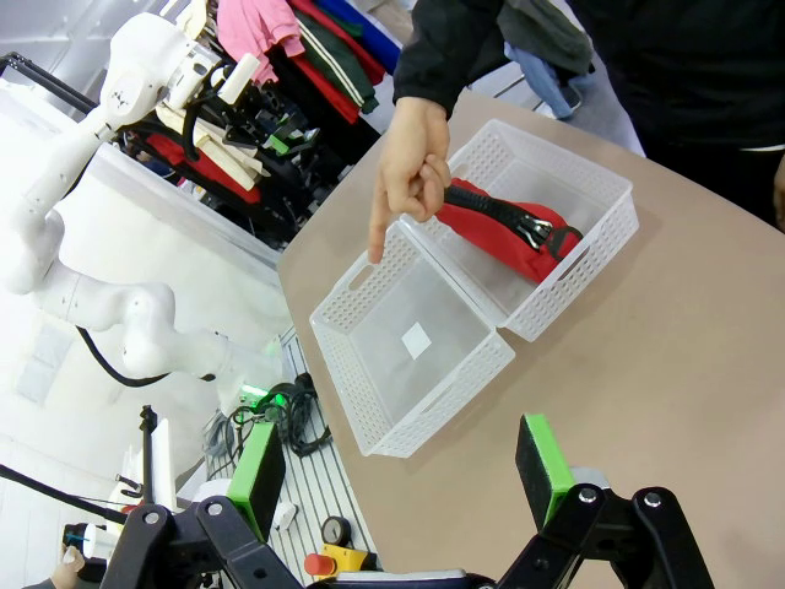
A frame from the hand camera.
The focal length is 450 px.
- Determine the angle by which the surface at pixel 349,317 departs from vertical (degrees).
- roughly 12°
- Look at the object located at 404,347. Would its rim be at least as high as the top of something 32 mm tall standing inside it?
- yes
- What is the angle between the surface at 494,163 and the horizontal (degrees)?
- roughly 82°
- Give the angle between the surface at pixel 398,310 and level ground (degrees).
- roughly 1°
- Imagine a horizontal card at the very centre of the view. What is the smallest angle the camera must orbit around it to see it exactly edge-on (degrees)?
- roughly 38°
